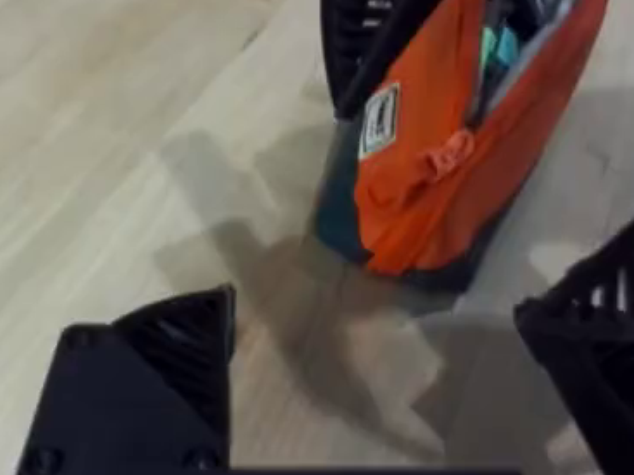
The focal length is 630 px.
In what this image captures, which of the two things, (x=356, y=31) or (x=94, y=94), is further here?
(x=94, y=94)

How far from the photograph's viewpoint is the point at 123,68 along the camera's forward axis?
344mm

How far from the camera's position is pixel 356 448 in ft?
0.818

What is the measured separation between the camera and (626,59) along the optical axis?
1.406 feet

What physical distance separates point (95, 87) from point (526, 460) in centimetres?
27.4

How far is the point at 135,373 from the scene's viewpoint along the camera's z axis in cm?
13.9

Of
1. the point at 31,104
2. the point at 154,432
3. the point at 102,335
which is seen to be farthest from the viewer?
the point at 31,104

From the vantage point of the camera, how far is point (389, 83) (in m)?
0.280

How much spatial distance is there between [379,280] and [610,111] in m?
0.197

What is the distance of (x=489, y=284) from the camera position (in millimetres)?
308

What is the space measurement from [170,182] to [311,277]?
0.278 feet

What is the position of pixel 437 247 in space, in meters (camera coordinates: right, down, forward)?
(0.048, 0.004, 0.265)

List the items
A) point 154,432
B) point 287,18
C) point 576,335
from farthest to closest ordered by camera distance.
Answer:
1. point 287,18
2. point 576,335
3. point 154,432

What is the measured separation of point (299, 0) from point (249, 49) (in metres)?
0.060

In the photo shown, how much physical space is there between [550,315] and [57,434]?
141mm

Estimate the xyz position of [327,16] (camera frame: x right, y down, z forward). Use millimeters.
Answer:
(3, -76, 221)

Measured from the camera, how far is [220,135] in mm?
328

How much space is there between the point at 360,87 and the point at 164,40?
0.186 metres

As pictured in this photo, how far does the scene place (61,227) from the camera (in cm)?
27.8

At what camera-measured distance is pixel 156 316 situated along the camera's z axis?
16.6 cm

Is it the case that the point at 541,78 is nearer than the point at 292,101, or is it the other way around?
the point at 541,78

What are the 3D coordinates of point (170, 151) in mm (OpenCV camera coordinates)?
(-75, -44, 316)

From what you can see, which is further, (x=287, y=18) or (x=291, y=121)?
(x=287, y=18)
